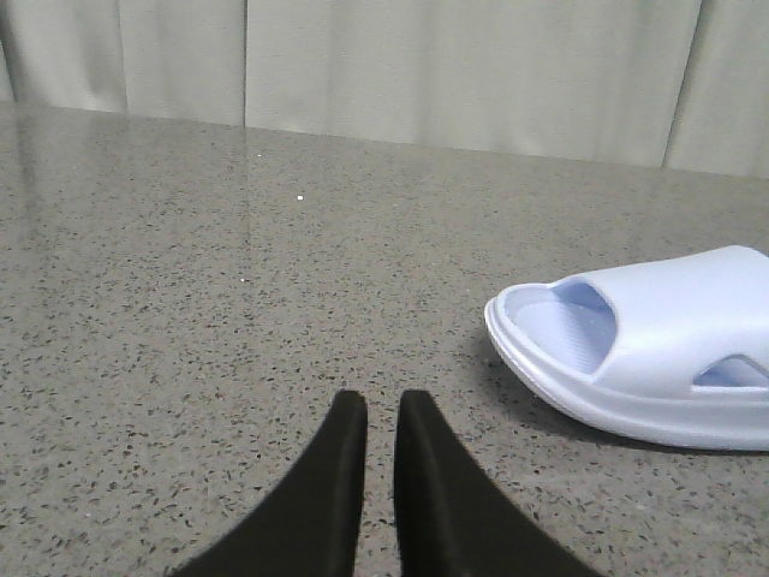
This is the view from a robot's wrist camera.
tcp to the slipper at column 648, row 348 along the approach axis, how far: about 101 mm
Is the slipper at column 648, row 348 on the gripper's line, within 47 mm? no
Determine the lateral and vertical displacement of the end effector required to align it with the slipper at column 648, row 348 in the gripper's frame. 101 mm right, 37 mm down
